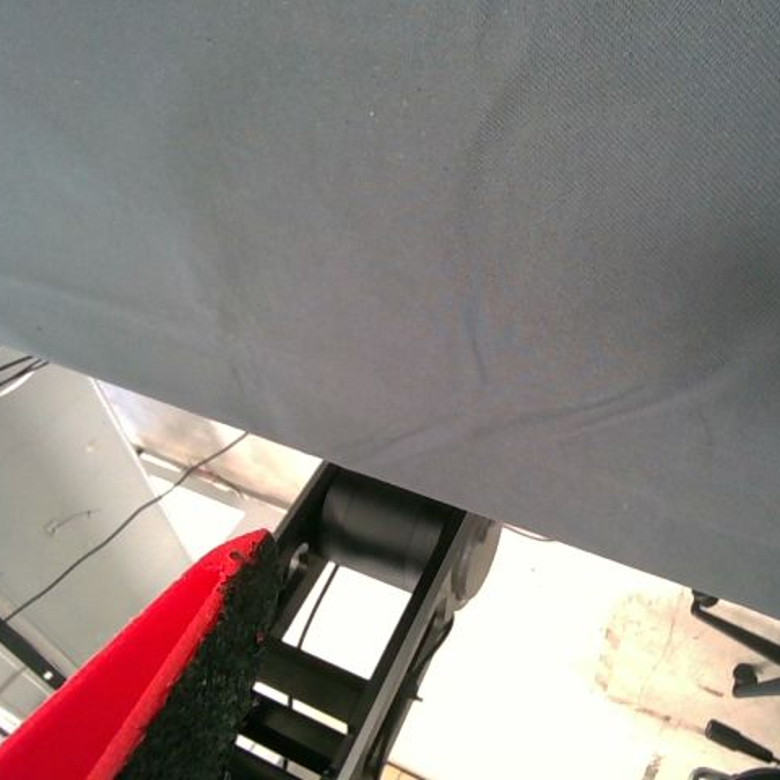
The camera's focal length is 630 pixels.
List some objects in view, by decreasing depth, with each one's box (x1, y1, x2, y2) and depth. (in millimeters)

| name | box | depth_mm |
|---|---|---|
| black cable | [369, 616, 455, 769] | 550 |
| black metal frame | [231, 465, 488, 780] | 493 |

